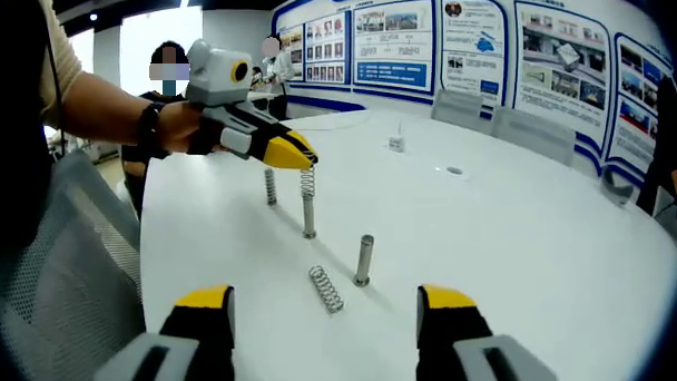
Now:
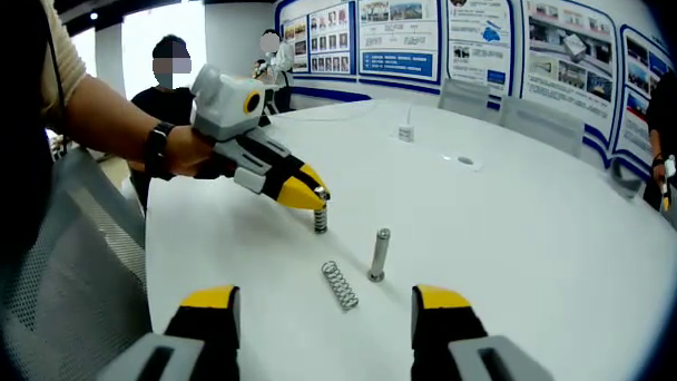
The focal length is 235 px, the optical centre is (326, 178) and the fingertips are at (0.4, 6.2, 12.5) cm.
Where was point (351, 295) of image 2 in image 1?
[337, 298]
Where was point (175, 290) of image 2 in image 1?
[169, 292]
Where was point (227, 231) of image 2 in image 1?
[220, 232]
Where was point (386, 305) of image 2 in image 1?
[372, 309]
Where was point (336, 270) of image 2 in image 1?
[323, 274]
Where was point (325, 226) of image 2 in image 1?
[314, 231]
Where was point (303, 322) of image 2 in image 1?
[291, 324]
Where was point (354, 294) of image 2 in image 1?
[340, 297]
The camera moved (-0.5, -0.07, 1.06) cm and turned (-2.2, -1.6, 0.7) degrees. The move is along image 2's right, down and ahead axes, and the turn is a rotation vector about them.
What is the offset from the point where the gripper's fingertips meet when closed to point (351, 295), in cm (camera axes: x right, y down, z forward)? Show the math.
In image 1: (337, 298)
Lens distortion: small
Corrected for the turn = (337, 298) rotated by (2.2, 1.6, -0.7) degrees = (345, 287)
Disparity in y = 287 − 295 = -8 px, too small to triangulate
Depth ≈ 18.5 cm
Right of the camera ≈ 2.2 cm
Down from the camera ≈ 10.1 cm
From the fingertips = (right, down, depth) − fingertips = (2.2, 10.1, 18.5) − (0.4, 6.2, 12.5) = (1.8, 3.9, 6.0) cm
Between the fingers? no
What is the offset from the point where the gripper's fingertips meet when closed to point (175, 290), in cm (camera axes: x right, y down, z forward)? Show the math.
In image 1: (169, 292)
Lens distortion: too large to triangulate
Depth ≈ 18.5 cm
Right of the camera ≈ -15.6 cm
Down from the camera ≈ 11.5 cm
From the fingertips = (right, down, depth) − fingertips = (-15.6, 11.5, 18.5) − (0.4, 6.2, 12.5) = (-16.0, 5.3, 6.0) cm
Between the fingers? no
